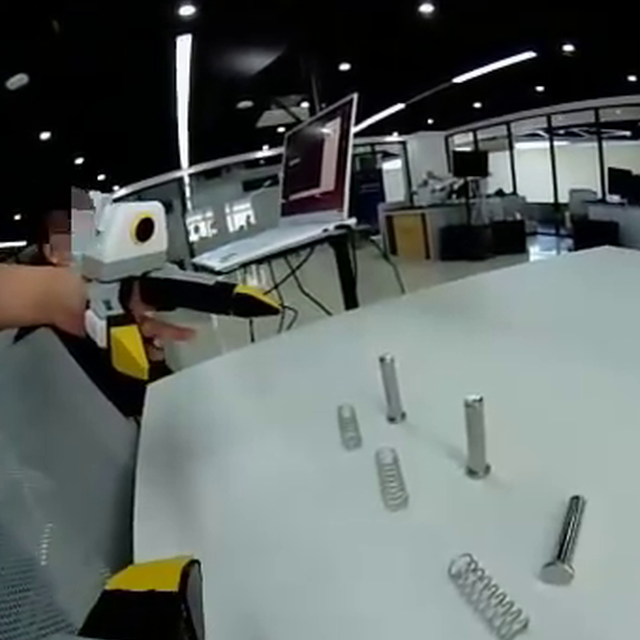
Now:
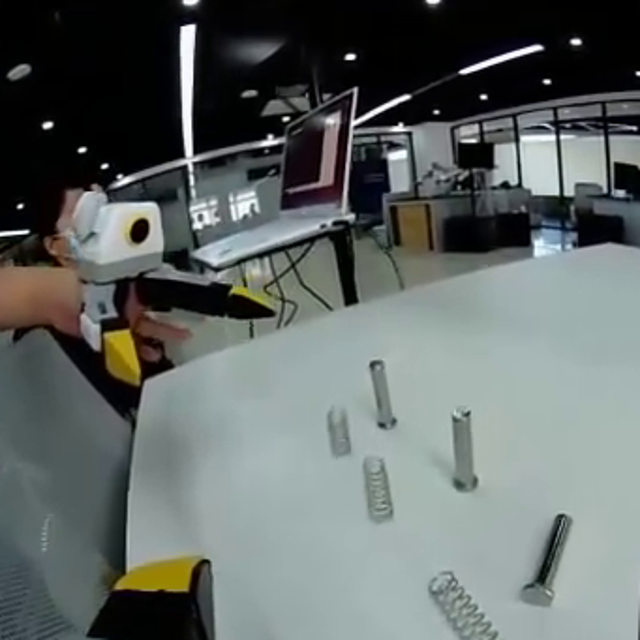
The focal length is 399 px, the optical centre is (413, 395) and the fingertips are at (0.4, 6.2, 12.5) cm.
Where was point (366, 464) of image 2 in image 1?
[379, 455]
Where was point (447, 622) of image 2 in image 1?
[468, 604]
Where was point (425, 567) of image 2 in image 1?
[442, 552]
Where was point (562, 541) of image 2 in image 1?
[578, 522]
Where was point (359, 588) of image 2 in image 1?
[376, 575]
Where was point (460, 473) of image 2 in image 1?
[473, 462]
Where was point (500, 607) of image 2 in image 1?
[521, 586]
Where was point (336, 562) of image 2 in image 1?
[351, 550]
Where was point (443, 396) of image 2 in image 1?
[452, 390]
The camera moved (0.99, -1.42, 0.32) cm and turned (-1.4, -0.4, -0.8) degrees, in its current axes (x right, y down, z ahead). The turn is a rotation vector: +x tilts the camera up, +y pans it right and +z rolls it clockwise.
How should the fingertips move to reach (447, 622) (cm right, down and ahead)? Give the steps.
Same point in image 1: (468, 604)
Lens distortion: too large to triangulate
Depth ≈ 17.7 cm
Right of the camera ≈ 1.7 cm
Down from the camera ≈ 11.4 cm
From the fingertips = (right, down, depth) − fingertips = (1.7, 11.4, 17.7) − (0.4, 6.2, 12.5) = (1.3, 5.2, 5.2) cm
Between the fingers? no
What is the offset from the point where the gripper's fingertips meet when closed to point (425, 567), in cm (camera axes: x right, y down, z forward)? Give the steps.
Same point in image 1: (442, 552)
Lens distortion: too large to triangulate
Depth ≈ 21.0 cm
Right of the camera ≈ 0.7 cm
Down from the camera ≈ 9.7 cm
From the fingertips = (right, down, depth) − fingertips = (0.7, 9.7, 21.0) − (0.4, 6.2, 12.5) = (0.3, 3.5, 8.5) cm
Between the fingers? no
